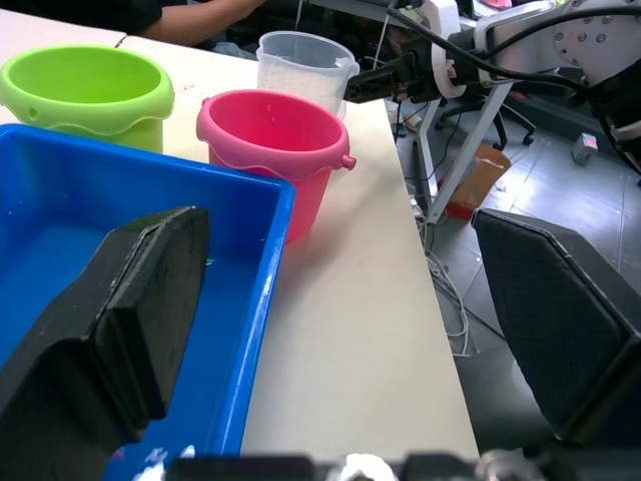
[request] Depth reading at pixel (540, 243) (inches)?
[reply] 2.9 in
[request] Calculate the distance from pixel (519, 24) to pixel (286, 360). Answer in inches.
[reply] 12.5 in
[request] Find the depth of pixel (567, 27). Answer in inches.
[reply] 11.8 in
